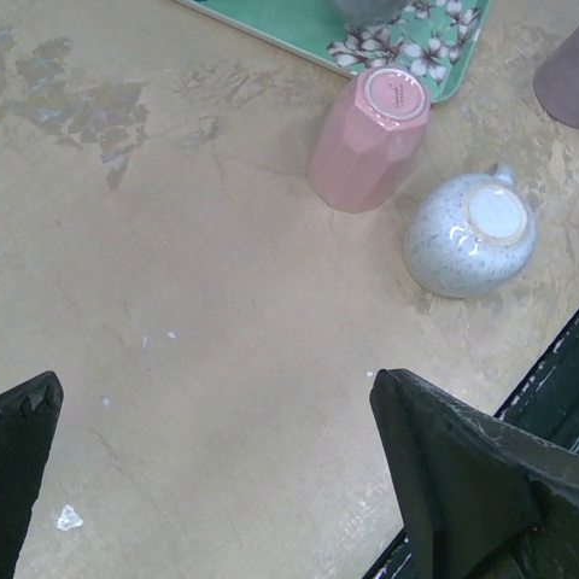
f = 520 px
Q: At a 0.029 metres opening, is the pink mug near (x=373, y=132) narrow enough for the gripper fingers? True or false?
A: false
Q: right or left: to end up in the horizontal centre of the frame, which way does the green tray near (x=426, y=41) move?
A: left
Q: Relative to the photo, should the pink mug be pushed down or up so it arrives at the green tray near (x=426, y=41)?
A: up
